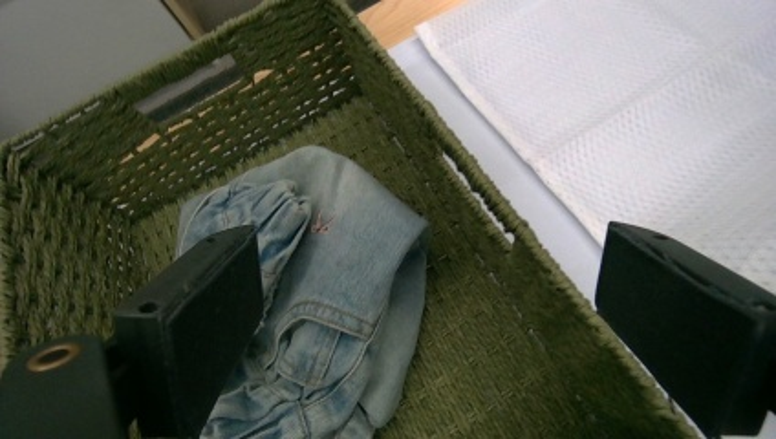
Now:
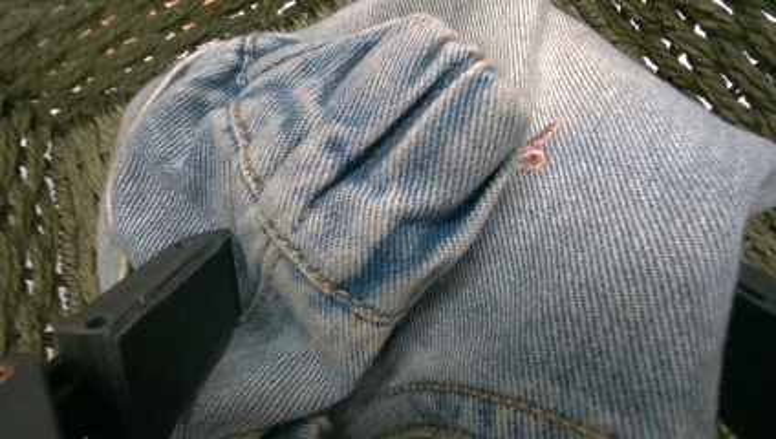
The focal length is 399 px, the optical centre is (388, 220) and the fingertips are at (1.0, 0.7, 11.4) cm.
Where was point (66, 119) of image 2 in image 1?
[136, 215]
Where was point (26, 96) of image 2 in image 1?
[120, 204]
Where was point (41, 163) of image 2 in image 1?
[127, 240]
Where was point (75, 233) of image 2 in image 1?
[147, 274]
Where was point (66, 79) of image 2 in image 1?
[140, 195]
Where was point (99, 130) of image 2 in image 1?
[155, 219]
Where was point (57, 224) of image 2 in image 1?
[138, 270]
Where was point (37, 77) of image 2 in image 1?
[126, 196]
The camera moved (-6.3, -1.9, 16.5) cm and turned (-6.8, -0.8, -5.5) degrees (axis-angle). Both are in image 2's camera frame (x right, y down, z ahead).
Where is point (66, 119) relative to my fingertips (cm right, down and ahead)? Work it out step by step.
Match in image 1: (136, 215)
Lens distortion: small
Corrected for the turn = (136, 215) rotated by (6.8, 0.8, 5.5) degrees = (145, 144)
Shift in x = 145 − 66 = 79 px
Pixels from centre = 145 − 388 = -243 px
Depth = (focal length × move right − pixels from centre × move ahead) ÷ shift = (399 × (-6.3) − (-243) × 16.5) ÷ 79 = (-2513.7 − (-4009.5)) ÷ 79 = 1495.8 ÷ 79 = 18.9 cm
Right of the camera ≈ -15.4 cm
Down from the camera ≈ -4.8 cm
From the fingertips = (right, down, depth) − fingertips = (-15.4, -4.8, 18.9) − (1.0, 0.7, 11.4) = (-16.4, -5.5, 7.5) cm
Would closing now pinch that exact spot? no
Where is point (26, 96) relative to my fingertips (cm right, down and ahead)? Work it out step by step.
Match in image 1: (120, 204)
Lens distortion: small
Corrected for the turn = (120, 204) rotated by (6.8, 0.8, 5.5) degrees = (129, 131)
Shift in x = 129 − 26 = 103 px
Pixels from centre = 129 − 388 = -259 px
Depth = (focal length × move right − pixels from centre × move ahead) ÷ shift = (399 × (-6.3) − (-259) × 16.5) ÷ 103 = (-2513.7 − (-4273.5)) ÷ 103 = 1759.8 ÷ 103 = 17.1 cm
Right of the camera ≈ -15.7 cm
Down from the camera ≈ -5.4 cm
From the fingertips = (right, down, depth) − fingertips = (-15.7, -5.4, 17.1) − (1.0, 0.7, 11.4) = (-16.7, -6.1, 5.7) cm
Would closing now pinch that exact spot? no
